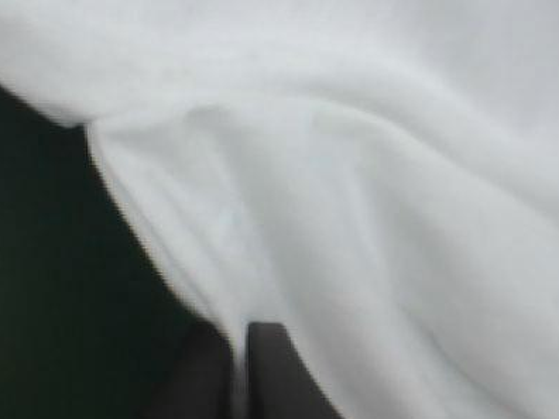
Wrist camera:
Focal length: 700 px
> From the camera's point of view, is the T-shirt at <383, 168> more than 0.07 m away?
yes
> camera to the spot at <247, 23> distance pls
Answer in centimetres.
I'd say 14.6 cm.
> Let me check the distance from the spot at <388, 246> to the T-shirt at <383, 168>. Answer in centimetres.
They're about 2.0 cm apart.
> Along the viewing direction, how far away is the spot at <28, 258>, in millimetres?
Its depth is about 152 mm.
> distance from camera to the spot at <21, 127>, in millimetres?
Roughly 142 mm.
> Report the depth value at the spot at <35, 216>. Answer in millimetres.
149 mm, roughly.
